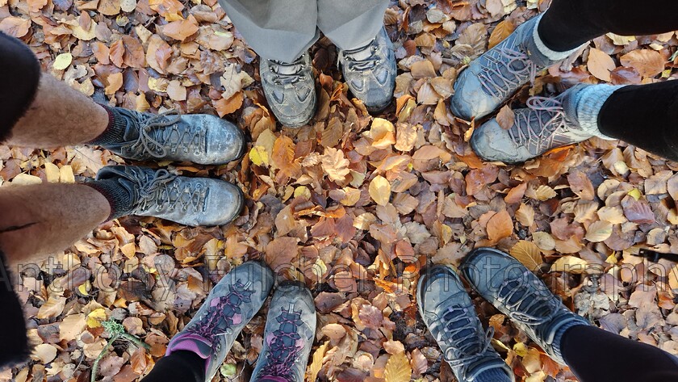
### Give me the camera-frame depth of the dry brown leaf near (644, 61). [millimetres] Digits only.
840

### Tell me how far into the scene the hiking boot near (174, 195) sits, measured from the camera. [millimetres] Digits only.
819

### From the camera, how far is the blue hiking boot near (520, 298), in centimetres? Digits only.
81.5

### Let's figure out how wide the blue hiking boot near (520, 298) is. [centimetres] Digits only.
8.9

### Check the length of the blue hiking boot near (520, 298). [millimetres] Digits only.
265

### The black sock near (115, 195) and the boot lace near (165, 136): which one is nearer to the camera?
black sock

